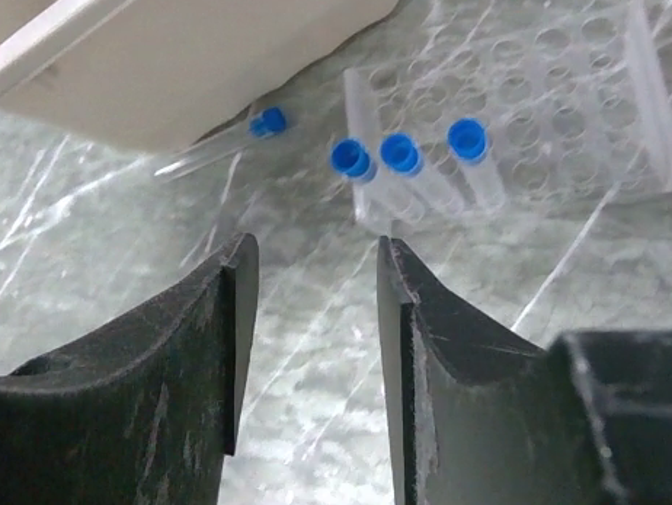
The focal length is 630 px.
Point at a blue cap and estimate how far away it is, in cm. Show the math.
Location: (400, 153)
Opposite edges: (385, 138), (418, 171)
Apparent span = sqrt((418 - 385)^2 + (171 - 138)^2) = 47 px
Physical span: about 1.7 cm
Depth = focal length * physical span / apparent span = 630 * 1.7 / 47 = 22.8 cm
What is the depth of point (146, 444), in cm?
7.1
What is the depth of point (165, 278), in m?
0.346
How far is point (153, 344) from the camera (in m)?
0.084
